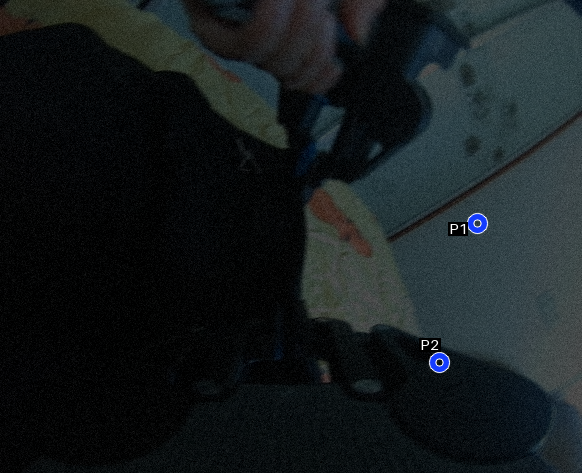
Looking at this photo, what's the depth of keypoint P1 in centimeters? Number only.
129.9
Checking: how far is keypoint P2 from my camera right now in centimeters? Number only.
6.0
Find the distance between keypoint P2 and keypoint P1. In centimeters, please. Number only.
163.5
